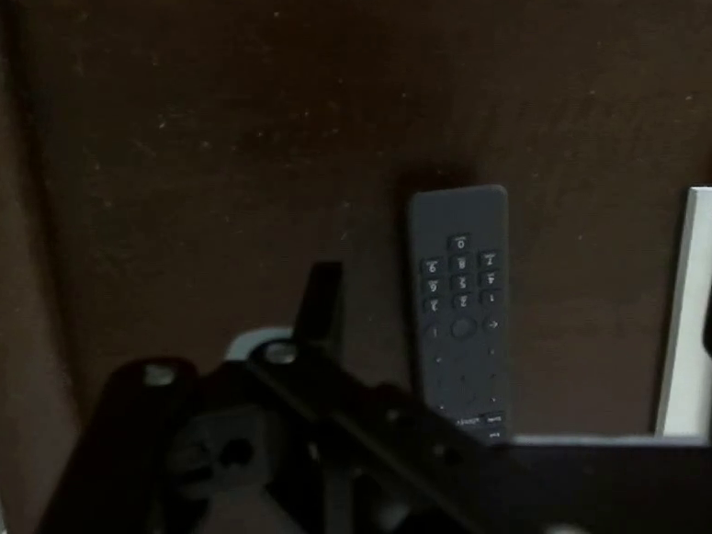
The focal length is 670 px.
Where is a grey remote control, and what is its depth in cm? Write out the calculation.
Pixel: (461, 313)
Endpoints: (411, 313), (506, 312)
Apparent span = √((506 − 411)² + (313 − 312)²) = 95 px
Actual span ≈ 4.5 cm
Distance = focal length × actual span / apparent span = 670 × 4.5 / 95 = 31.7 cm
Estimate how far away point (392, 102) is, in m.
0.307
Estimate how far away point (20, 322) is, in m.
0.285
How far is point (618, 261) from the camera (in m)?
0.342
